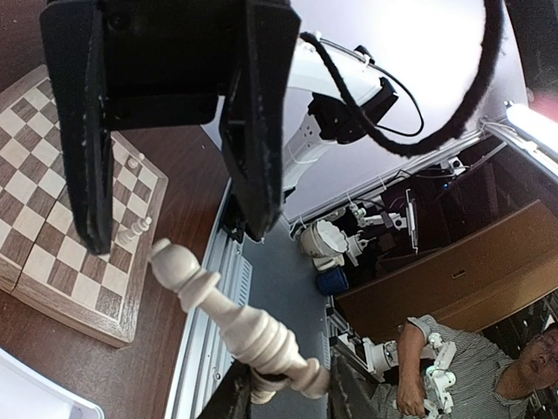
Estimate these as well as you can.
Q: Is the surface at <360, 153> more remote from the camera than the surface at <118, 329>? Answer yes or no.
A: Yes.
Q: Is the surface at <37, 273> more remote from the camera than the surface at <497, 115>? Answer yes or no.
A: No.
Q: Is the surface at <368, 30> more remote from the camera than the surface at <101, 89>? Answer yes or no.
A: Yes.
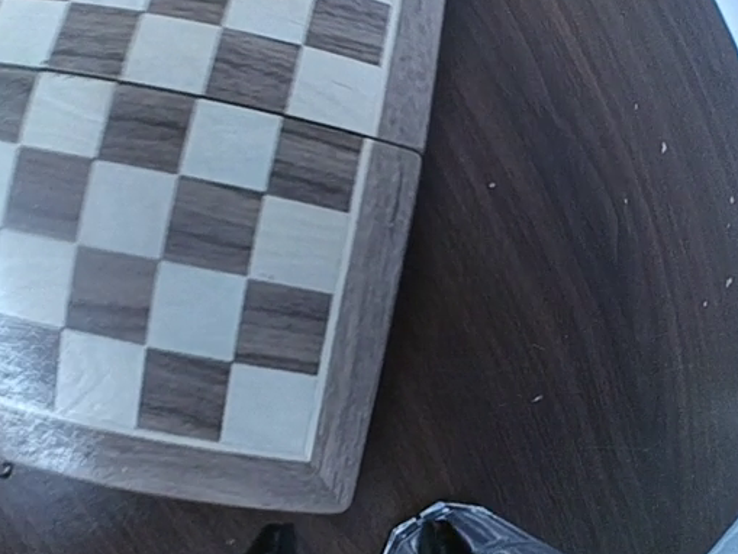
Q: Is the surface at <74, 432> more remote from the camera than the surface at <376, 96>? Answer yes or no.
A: No.
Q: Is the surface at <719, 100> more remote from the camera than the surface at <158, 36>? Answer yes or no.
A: Yes.
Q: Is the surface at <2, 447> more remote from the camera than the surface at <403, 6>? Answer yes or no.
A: No.
